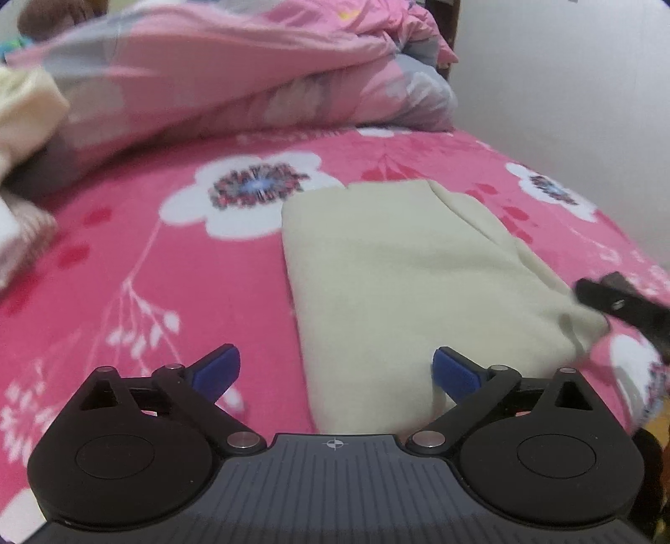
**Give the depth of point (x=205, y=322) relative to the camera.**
22.9 centimeters.

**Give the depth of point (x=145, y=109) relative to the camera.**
36.9 centimeters.

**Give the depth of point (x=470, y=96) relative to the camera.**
156.8 centimeters.

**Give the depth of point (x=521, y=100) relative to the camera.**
123.2 centimeters.

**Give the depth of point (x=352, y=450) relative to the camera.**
6.0 centimeters.

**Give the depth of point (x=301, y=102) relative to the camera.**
56.5 centimeters.

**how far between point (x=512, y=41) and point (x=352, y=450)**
193.0 centimeters.

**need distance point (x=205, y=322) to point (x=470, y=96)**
198.5 centimeters.

